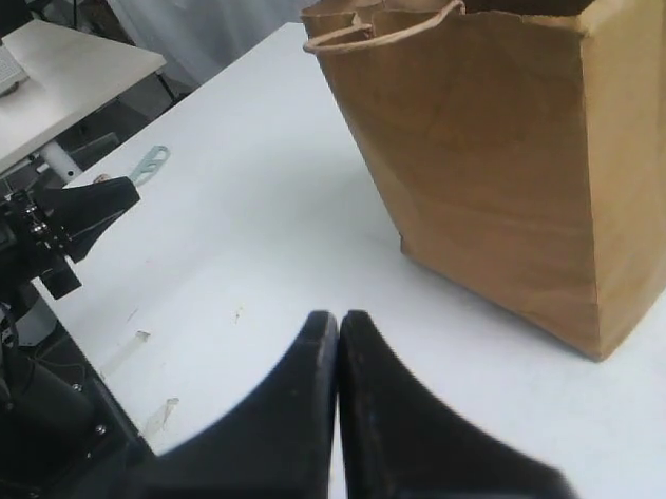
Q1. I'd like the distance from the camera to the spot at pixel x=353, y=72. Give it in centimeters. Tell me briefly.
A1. Close to 35.3 centimeters.

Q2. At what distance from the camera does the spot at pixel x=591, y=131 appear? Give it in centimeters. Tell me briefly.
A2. About 26.0 centimeters.

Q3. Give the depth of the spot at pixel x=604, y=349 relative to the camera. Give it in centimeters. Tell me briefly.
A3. 39.0 centimeters.

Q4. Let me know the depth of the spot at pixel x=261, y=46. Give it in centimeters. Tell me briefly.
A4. 107.0 centimeters or so.

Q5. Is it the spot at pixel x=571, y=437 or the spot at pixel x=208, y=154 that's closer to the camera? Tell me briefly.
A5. The spot at pixel x=571, y=437, by the look of it.

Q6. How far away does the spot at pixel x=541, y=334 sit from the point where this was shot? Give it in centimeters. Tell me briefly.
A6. Estimated at 43.1 centimeters.

